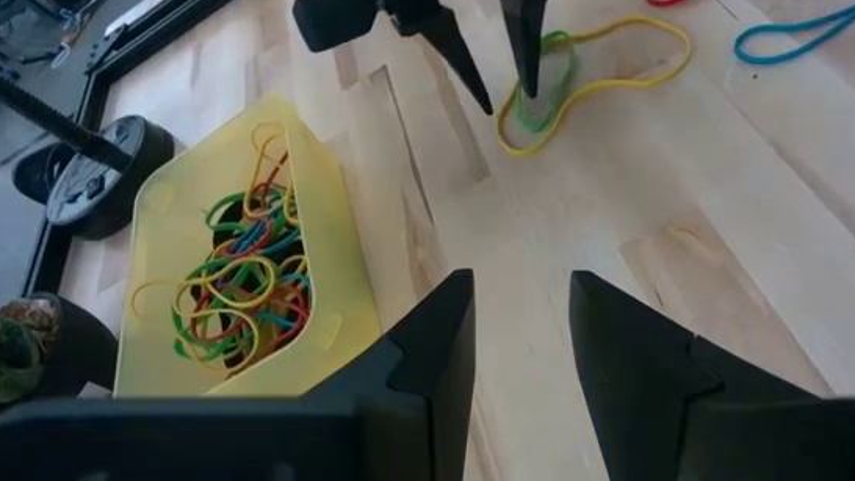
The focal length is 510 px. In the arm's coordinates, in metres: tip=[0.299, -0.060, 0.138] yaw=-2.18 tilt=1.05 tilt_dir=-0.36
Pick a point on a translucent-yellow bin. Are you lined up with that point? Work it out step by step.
Translucent-yellow bin: pixel (207, 174)
Where the gripper would land if it went straight down: (634, 431)
Offset right in the image ≈ -0.256 m
Offset up in the image ≈ 0.183 m
Image right, in the arm's axes = (cos(yaw), sin(yaw)) = (cos(-2.18), sin(-2.18)) = (-0.572, -0.820)
Image up, in the arm's axes = (-sin(yaw), cos(yaw)) = (0.820, -0.572)
Move = offset right · image right + offset up · image up = -0.256 · (-0.572, -0.820) + 0.183 · (0.820, -0.572) = (0.296, 0.105) m
Target = tip + move = (0.299, -0.060) + (0.296, 0.105) = (0.595, 0.045) m
Length of the move = √(0.296² + 0.105²) = 0.314 m
Lined up (within 0.02 m)? 0.314 ≥ 0.02, so no
